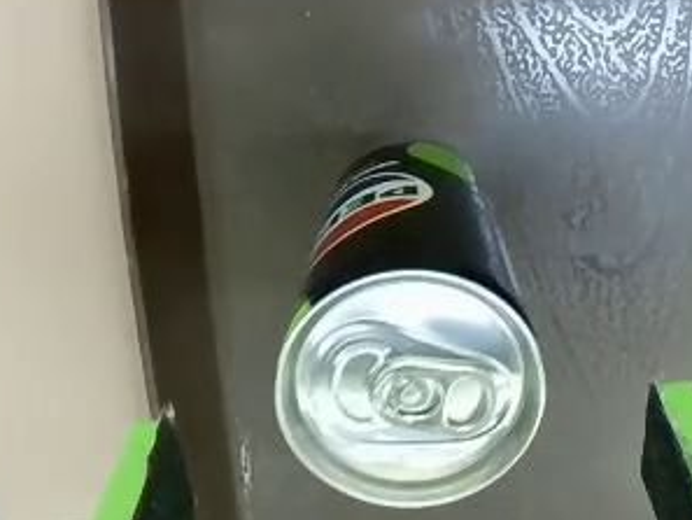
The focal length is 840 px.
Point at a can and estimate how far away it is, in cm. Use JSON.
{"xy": [411, 367], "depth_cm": 15.7}
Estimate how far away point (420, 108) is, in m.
0.260
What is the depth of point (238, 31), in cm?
25.5
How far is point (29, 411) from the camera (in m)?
0.300
